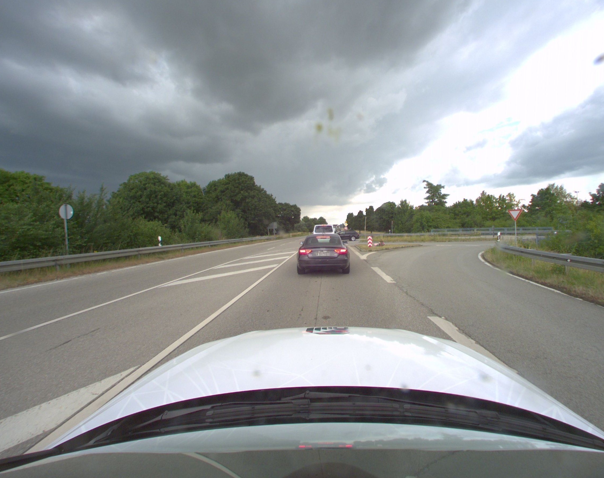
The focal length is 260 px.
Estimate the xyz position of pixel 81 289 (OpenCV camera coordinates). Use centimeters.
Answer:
(-604, 135, 781)

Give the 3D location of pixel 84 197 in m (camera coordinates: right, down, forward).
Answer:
(-10.18, -1.95, 13.09)

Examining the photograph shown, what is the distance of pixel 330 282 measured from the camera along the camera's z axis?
24.8 feet

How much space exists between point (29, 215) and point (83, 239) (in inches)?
99.2

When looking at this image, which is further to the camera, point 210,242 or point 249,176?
point 249,176

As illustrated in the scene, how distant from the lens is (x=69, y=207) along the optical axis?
1124 cm

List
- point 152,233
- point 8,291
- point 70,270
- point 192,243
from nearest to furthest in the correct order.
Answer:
point 8,291, point 70,270, point 152,233, point 192,243

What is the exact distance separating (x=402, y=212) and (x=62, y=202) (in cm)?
5983

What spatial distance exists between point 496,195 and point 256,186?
164 ft

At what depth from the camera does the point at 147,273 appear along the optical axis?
10.3 m

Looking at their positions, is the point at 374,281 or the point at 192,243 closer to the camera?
the point at 374,281

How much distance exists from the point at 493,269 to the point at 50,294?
13.4 metres

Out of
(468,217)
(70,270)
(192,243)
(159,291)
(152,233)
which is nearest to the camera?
(159,291)

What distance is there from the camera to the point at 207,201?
45.5 m

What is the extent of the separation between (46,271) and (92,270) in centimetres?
122

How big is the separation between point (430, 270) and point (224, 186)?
43102mm

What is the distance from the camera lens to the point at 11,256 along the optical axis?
1012 centimetres

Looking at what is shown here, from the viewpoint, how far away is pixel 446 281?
23.4ft

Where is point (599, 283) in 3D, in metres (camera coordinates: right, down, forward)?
(7.11, 1.06, 5.65)

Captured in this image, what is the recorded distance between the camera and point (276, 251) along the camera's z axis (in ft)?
64.2

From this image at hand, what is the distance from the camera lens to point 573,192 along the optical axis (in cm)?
4494

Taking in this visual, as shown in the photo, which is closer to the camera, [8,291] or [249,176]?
[8,291]

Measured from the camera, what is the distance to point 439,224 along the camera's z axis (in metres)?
40.5
